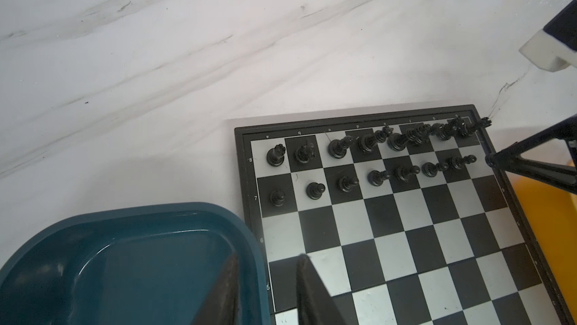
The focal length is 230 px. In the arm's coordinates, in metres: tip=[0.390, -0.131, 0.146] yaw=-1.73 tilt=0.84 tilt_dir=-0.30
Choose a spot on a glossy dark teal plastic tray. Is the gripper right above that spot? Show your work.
Glossy dark teal plastic tray: pixel (143, 279)
Where the gripper would land: (249, 255)
Error right in the image ≈ -0.086 m
Error up in the image ≈ -0.021 m
Image right, in the arm's axes = (cos(yaw), sin(yaw)) = (cos(-1.73), sin(-1.73)) = (-0.159, -0.987)
Image up, in the arm's axes = (-sin(yaw), cos(yaw)) = (0.987, -0.159)
Move = error right × image right + error up × image up = -0.086 × (-0.159, -0.987) + (-0.021) × (0.987, -0.159) = (-0.007, 0.088) m
Target = tip + move = (0.390, -0.131) + (-0.007, 0.088) = (0.383, -0.043) m
Length of the move = √((-0.007)² + 0.088²) = 0.088 m
Lined up (within 0.02 m)? 0.088 ≥ 0.02, so no
